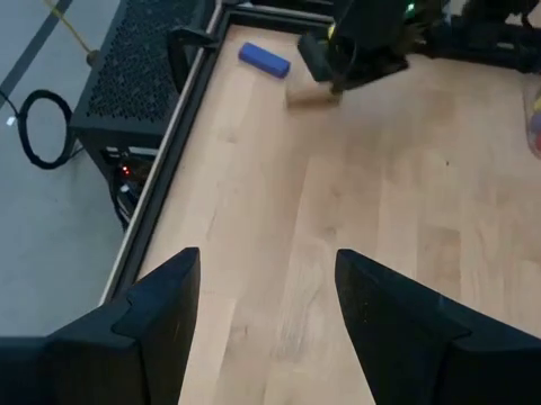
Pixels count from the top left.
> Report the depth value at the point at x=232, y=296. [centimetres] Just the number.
39.3
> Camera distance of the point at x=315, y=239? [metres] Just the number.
0.430
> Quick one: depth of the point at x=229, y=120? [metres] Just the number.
0.497
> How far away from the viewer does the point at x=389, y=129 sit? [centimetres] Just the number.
50.8
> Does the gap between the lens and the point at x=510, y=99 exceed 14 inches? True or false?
true
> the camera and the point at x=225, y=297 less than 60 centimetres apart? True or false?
true
